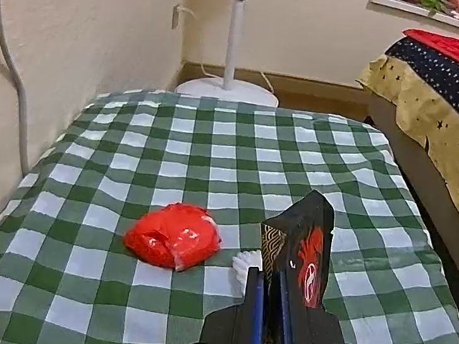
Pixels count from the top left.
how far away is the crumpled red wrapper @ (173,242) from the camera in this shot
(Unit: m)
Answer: Looks like 0.320 m.
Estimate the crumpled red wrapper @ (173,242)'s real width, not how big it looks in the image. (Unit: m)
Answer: Best guess: 0.077 m.
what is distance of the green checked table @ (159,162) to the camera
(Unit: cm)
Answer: I'd say 46.1 cm.
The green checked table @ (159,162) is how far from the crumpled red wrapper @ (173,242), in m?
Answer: roughly 0.169 m
